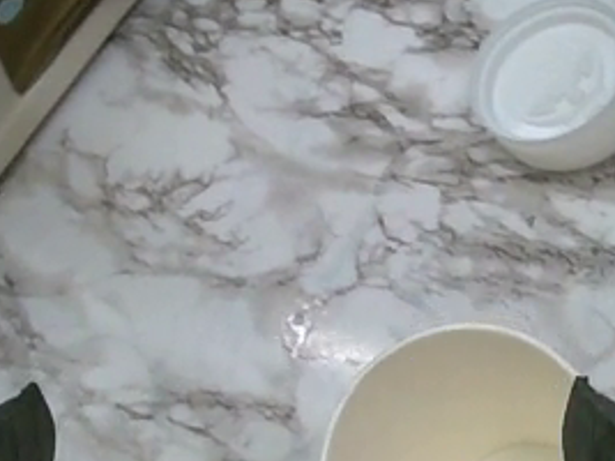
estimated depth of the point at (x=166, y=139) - 66cm.
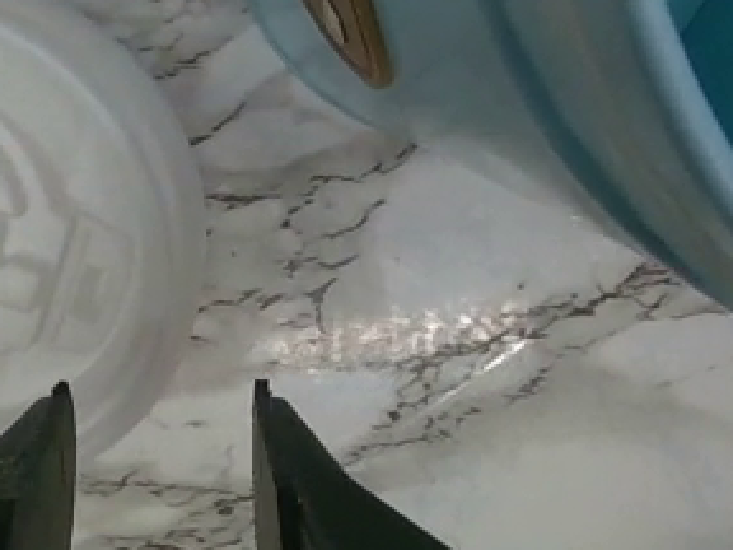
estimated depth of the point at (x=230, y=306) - 22cm.
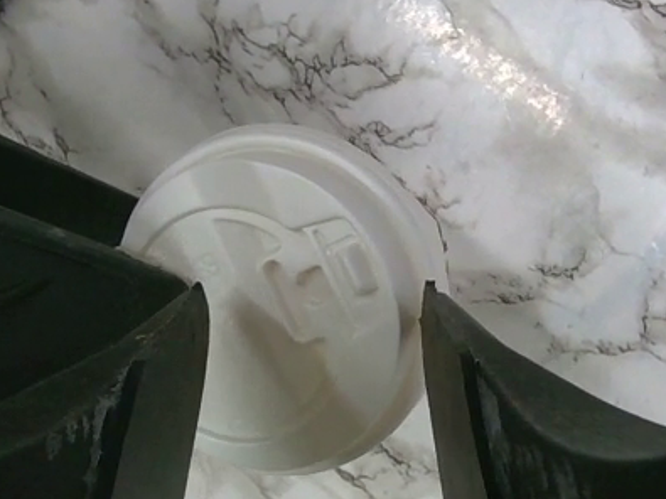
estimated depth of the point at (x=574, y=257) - 25cm.
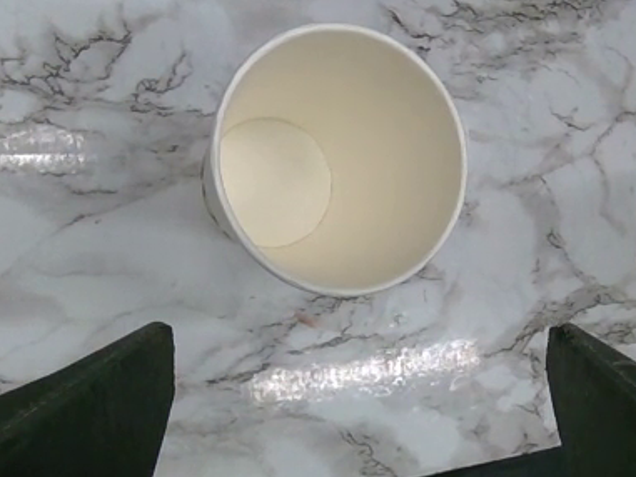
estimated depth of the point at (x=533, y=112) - 37cm.
